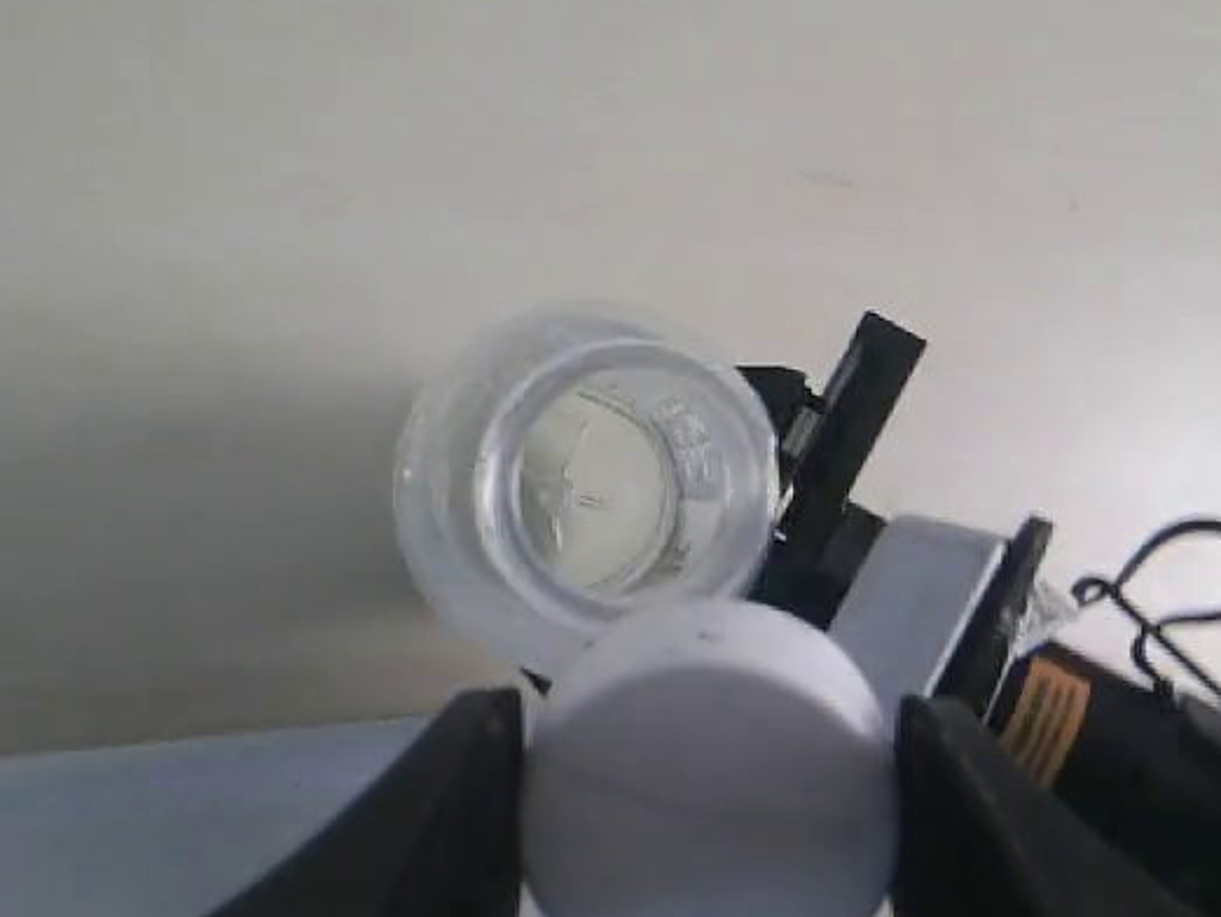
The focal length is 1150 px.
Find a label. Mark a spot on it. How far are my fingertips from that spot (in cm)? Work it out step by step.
Where the fingertips would meet: pixel (722, 781), depth: about 12.0 cm
Label: pixel (1046, 719), depth: about 26.1 cm
Forward = object depth - fingertip depth = 26.1 - 12.0 = 14.1 cm
Right of the fingertips: about 7.5 cm
Down from the fingertips: about 2.3 cm
Distance = sqrt(forward^2 + right^2 + down^2) = sqrt(14.1^2 + 7.5^2 + 2.3^2) = 16.1 cm
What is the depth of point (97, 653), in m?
0.312
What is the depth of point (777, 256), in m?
0.407
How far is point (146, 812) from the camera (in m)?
0.315
